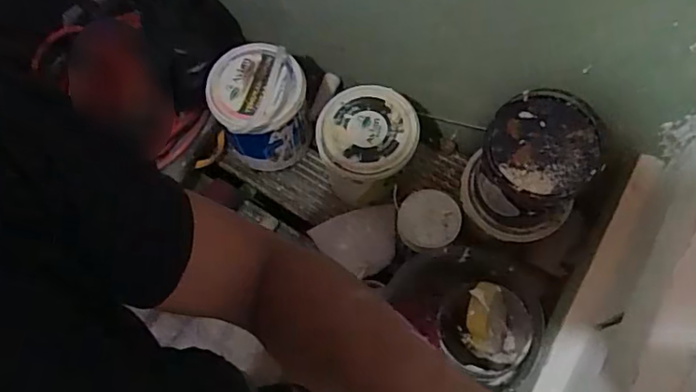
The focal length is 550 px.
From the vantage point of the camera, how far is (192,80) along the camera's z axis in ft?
3.28

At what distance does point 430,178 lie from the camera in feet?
3.69

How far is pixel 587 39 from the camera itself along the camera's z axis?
769mm

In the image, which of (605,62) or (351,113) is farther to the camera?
(351,113)

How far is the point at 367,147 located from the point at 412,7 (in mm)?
250

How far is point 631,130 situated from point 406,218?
375 mm

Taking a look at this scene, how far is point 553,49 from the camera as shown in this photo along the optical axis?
821 mm

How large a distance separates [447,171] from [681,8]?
53.2cm

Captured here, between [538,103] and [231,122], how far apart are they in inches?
19.93

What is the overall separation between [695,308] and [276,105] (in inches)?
27.75

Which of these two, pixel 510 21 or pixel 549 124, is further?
pixel 510 21

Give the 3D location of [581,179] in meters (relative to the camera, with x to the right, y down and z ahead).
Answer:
(0.308, -0.022, 0.723)

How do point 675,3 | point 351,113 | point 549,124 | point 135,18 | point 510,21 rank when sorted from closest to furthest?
point 675,3 < point 549,124 < point 510,21 < point 351,113 < point 135,18

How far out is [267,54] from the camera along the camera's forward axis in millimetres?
990

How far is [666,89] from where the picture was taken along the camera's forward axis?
2.434 ft

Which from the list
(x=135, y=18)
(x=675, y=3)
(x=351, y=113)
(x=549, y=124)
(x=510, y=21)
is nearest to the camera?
(x=675, y=3)

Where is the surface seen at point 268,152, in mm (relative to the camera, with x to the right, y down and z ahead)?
(-154, -84, 1057)

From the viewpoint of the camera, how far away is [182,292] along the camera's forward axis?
0.32 meters

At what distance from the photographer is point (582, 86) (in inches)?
32.98

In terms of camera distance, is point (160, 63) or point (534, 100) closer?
point (534, 100)

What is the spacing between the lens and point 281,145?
1.04 meters

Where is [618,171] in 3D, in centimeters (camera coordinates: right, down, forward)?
(47.3, -4.3, 95.9)

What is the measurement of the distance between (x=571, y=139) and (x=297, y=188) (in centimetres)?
57.1
